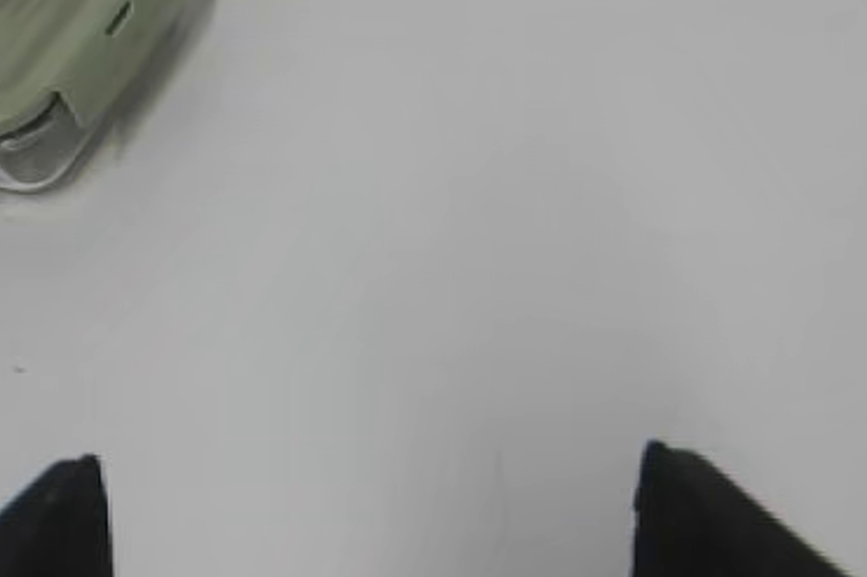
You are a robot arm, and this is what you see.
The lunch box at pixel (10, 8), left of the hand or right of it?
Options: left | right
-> left
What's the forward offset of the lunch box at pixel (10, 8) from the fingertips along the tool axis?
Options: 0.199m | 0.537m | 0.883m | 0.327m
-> 0.327m
